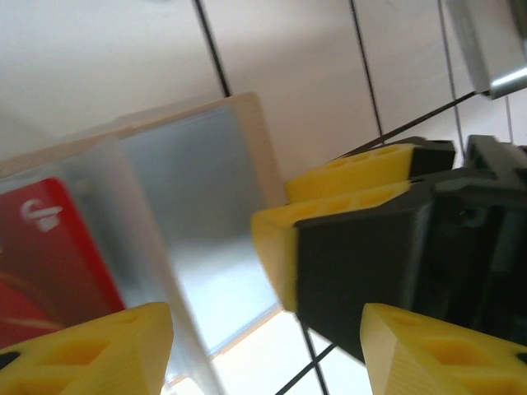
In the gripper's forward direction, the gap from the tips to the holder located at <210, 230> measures 47 millimetres.
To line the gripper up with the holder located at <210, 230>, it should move 23 millimetres to the left and 0 millimetres up.
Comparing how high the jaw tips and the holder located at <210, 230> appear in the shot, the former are lower.
